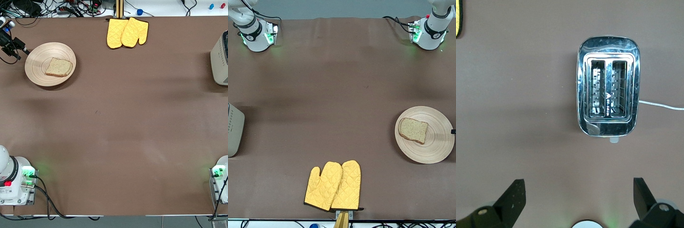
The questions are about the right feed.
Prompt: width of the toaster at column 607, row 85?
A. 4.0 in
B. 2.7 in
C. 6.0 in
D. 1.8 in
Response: C.

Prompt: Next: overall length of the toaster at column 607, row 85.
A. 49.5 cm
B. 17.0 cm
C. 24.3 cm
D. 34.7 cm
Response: C.

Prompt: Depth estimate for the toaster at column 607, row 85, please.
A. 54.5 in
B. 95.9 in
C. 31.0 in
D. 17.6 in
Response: D.

